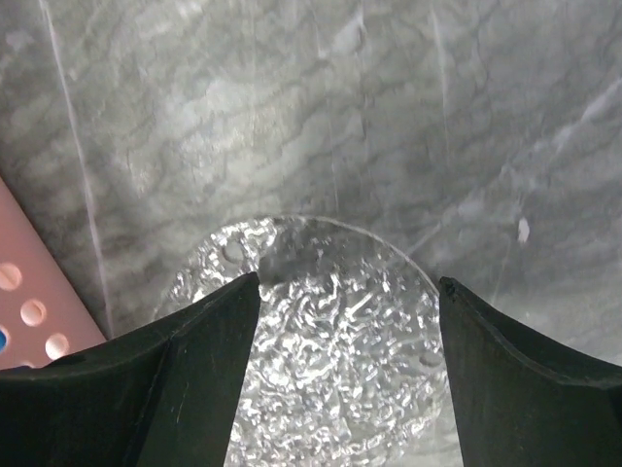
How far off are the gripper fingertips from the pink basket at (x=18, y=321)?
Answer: ~4.3 inches
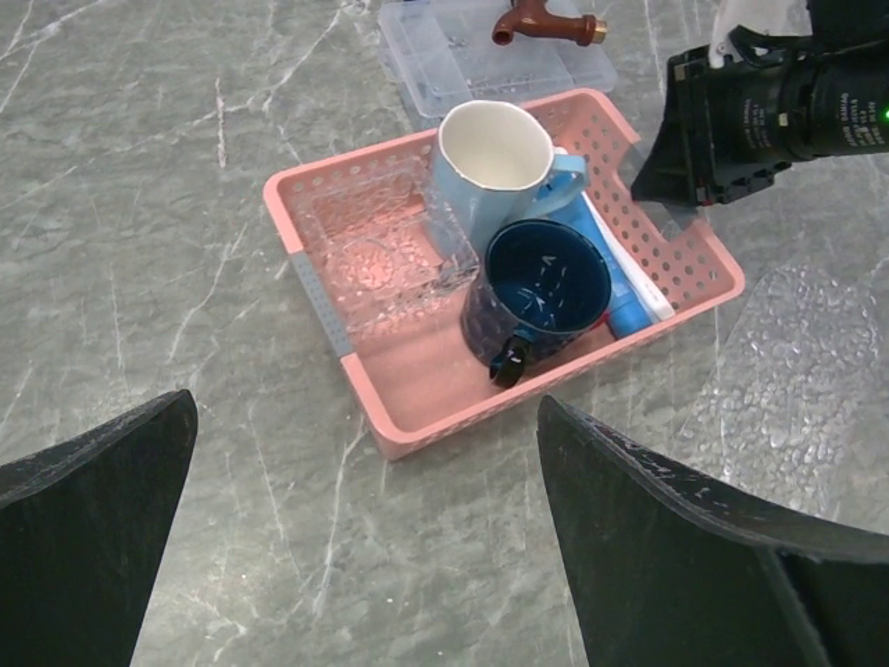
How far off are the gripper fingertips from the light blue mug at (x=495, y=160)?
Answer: ~13.9 inches
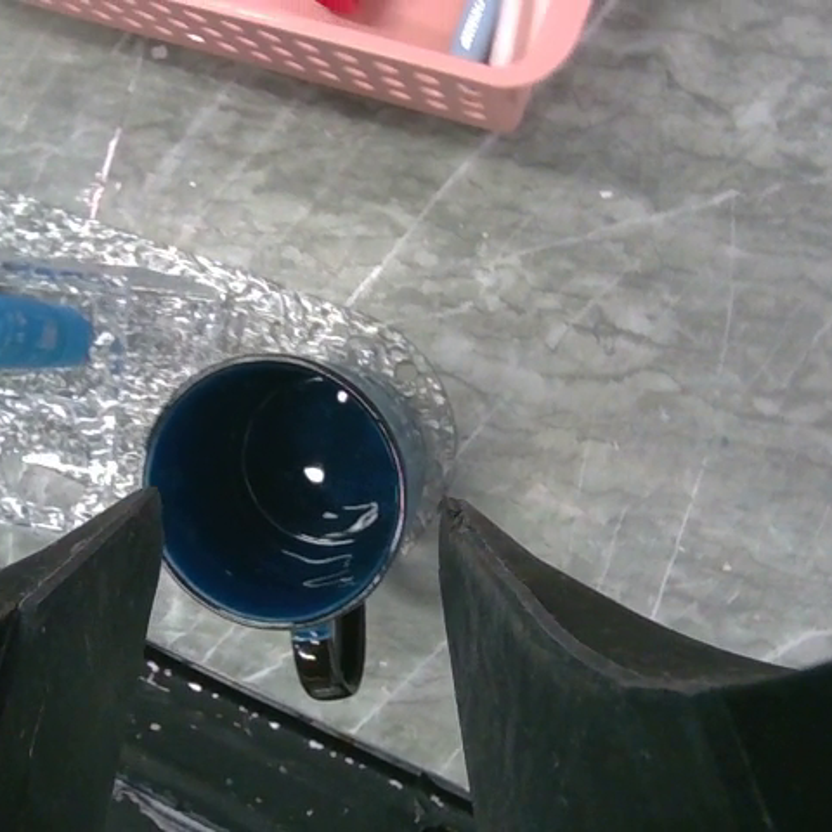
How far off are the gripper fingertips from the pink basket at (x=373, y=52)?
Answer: ~6.0 inches
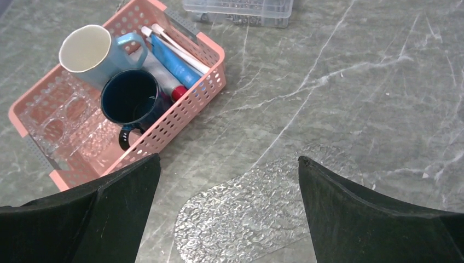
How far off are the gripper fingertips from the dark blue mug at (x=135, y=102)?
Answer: ~12.3 inches
